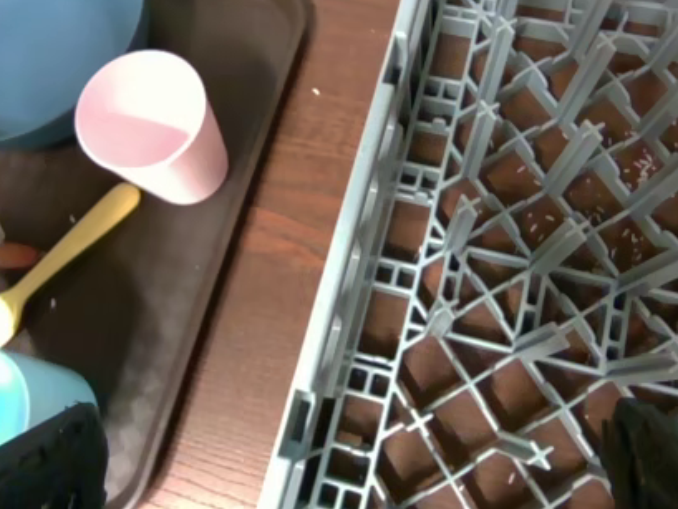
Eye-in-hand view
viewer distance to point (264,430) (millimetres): 333
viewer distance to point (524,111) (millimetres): 364
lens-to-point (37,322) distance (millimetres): 366
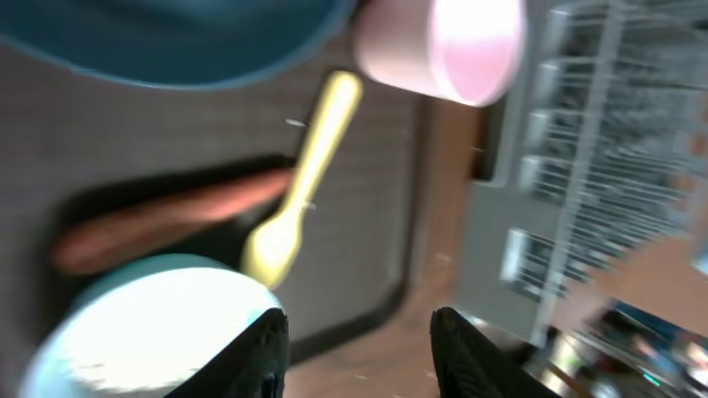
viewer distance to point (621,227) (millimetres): 505
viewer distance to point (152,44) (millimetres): 169
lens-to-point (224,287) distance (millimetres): 209
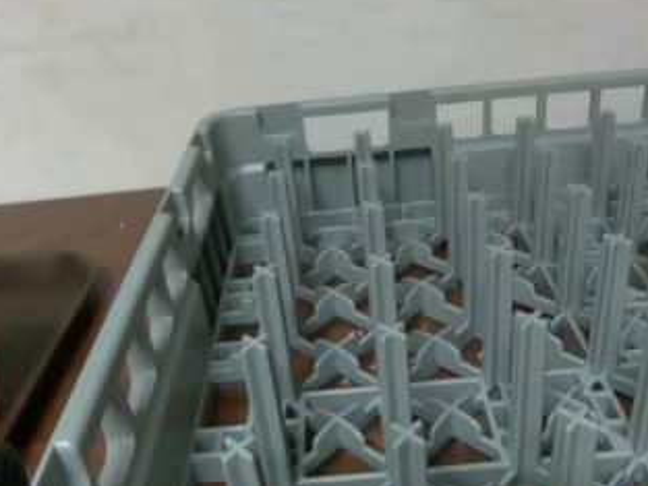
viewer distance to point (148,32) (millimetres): 560
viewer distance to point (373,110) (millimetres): 480
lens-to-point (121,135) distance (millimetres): 604
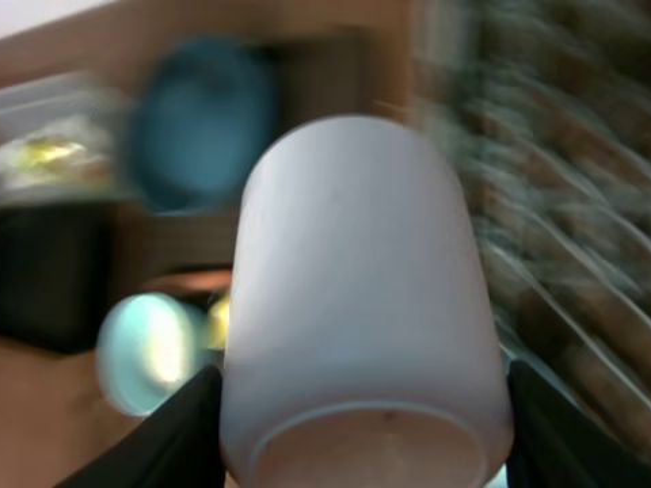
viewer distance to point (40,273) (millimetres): 641
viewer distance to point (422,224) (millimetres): 92
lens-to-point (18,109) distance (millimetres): 671
